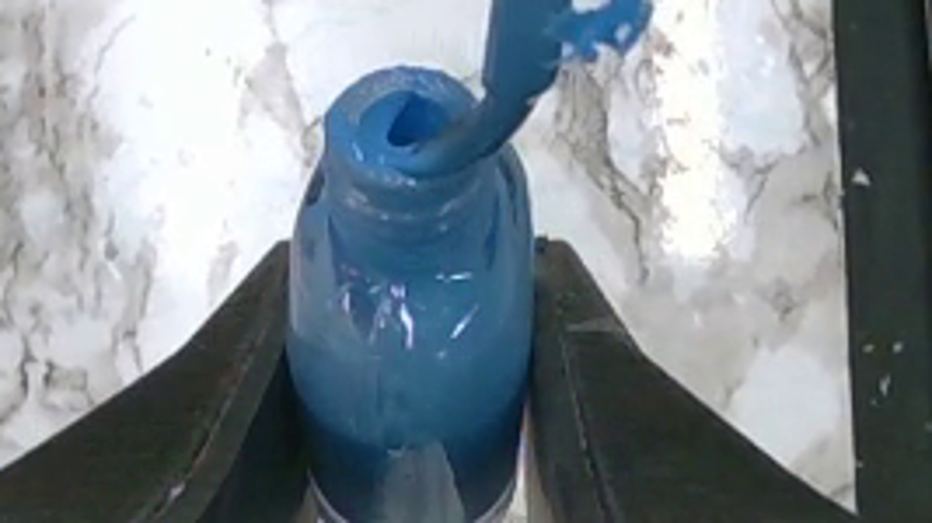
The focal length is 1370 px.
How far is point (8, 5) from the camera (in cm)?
40.3
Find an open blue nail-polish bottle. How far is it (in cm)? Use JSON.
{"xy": [399, 357], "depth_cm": 10.4}
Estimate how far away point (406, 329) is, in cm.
10.3
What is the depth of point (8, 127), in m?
0.394
